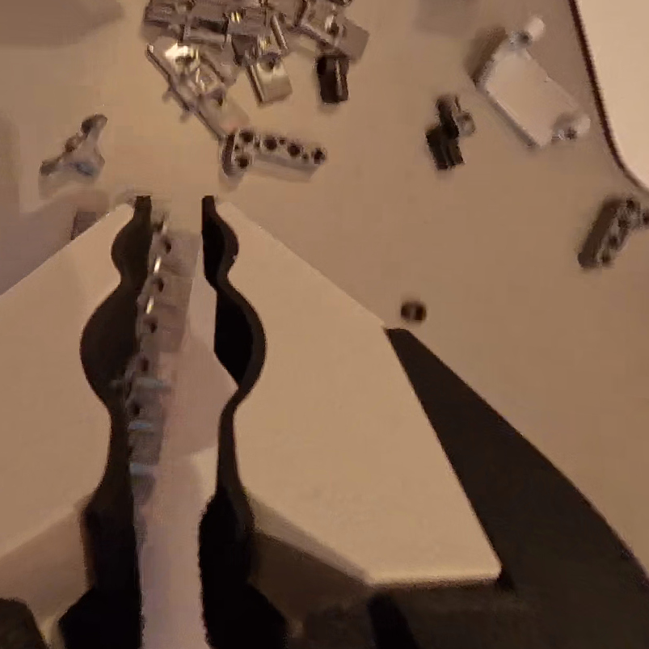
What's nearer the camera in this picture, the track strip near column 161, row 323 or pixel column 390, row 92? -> The track strip near column 161, row 323 is in front.
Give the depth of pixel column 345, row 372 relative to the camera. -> 9.1 cm, roughly.
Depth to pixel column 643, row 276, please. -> 27.2 cm or so.
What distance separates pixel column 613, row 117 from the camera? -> It's roughly 26.6 cm from the lens.
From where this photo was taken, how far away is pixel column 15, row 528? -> Maybe 6.4 cm.
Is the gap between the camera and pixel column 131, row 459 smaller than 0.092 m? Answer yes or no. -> No
